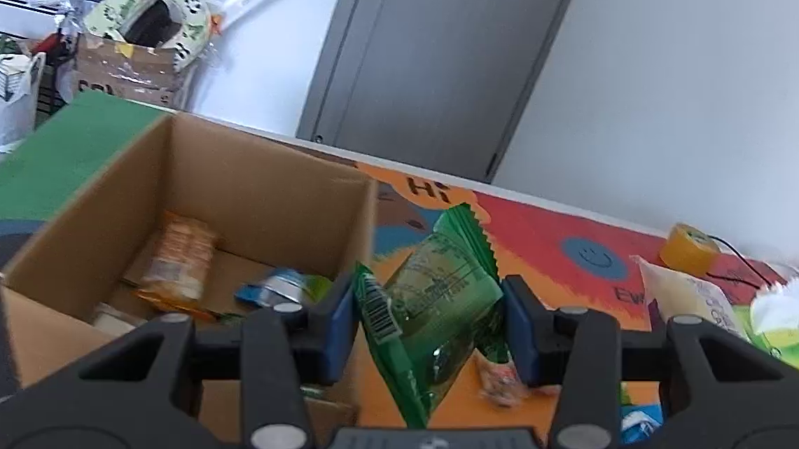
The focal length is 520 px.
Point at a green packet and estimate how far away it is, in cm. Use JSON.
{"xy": [424, 321], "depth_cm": 12.8}
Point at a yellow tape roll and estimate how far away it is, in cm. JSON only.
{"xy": [688, 251], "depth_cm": 65.5}
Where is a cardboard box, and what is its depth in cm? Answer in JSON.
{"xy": [128, 71], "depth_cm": 149.3}
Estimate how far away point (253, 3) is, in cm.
171.6
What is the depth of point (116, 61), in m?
1.466
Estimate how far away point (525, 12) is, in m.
2.034
